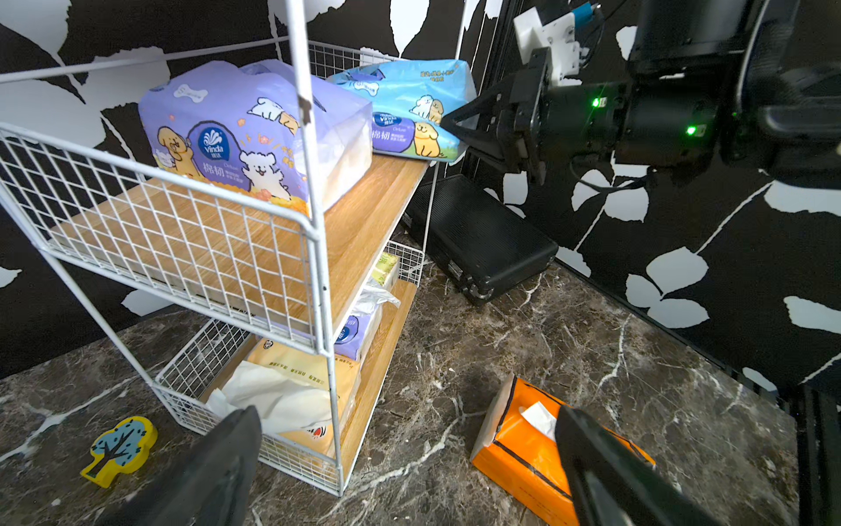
Checking the blue pack at 413,90 against the small tree-shaped token, the one nearer my gripper is the blue pack.
